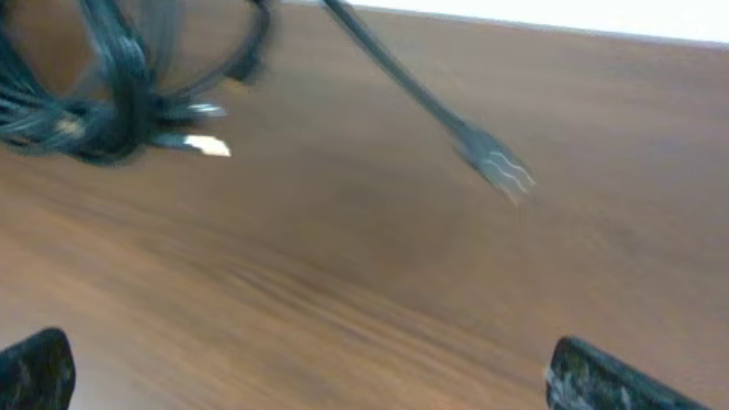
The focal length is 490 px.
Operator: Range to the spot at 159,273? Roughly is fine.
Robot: About 44 centimetres.
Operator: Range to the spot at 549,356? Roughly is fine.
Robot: About 36 centimetres.
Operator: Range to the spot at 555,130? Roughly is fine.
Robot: About 48 centimetres.
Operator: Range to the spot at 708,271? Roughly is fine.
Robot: About 39 centimetres.
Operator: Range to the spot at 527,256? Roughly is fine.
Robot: About 41 centimetres.
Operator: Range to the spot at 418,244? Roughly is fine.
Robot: About 43 centimetres.
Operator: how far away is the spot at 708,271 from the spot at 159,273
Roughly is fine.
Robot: About 45 centimetres.
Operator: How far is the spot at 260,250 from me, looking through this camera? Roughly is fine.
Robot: About 45 centimetres.
